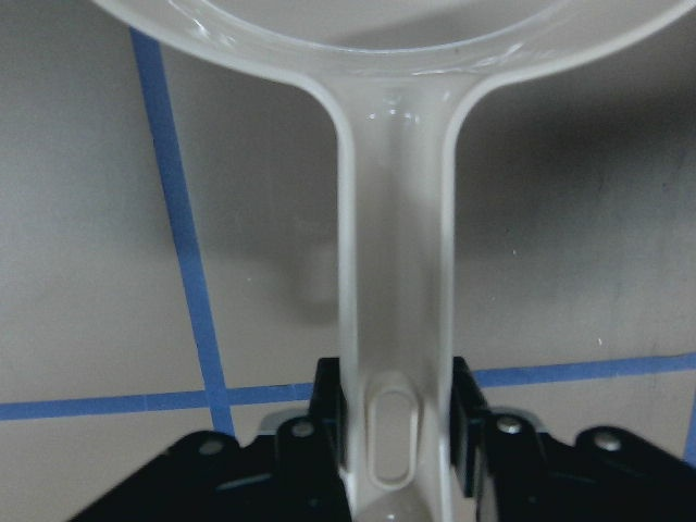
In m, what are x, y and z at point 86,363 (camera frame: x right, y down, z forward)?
(-0.124, 0.048, 0.233)

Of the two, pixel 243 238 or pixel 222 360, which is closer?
pixel 243 238

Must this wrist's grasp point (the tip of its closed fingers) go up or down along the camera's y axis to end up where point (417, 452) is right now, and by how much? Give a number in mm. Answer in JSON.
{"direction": "down", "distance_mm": 21}

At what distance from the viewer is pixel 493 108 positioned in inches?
7.85

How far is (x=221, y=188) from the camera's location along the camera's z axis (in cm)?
20.7

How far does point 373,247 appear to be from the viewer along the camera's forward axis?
160mm

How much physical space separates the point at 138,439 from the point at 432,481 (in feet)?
0.53

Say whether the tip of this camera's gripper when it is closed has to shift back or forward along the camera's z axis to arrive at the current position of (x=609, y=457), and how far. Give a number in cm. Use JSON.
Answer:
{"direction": "back", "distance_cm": 6.1}

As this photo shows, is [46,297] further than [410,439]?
Yes

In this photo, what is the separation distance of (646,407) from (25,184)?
0.981 feet

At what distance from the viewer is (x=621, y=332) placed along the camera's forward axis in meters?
0.24

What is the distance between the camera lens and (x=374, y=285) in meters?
0.16

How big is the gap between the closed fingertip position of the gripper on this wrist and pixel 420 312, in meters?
0.02

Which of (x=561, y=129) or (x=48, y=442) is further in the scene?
(x=48, y=442)

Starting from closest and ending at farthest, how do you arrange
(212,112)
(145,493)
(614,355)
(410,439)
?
(145,493), (410,439), (212,112), (614,355)

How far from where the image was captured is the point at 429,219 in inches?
6.18

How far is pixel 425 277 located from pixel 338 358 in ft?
0.12

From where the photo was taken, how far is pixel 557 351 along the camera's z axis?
238 mm

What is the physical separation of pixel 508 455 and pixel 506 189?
13.6 centimetres

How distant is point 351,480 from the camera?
0.14 meters

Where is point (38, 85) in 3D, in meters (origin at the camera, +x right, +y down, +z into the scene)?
(-0.120, -0.066, 0.191)

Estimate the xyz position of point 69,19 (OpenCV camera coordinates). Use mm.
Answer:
(-104, -87, 183)

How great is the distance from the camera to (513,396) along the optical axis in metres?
0.25

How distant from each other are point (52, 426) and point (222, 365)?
90 millimetres

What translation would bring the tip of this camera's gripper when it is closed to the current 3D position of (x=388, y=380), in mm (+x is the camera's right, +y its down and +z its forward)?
(-1, -1, 1)

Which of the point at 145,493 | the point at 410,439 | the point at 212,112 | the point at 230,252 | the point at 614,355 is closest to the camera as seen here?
the point at 145,493

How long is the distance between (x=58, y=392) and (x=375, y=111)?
7.80 inches
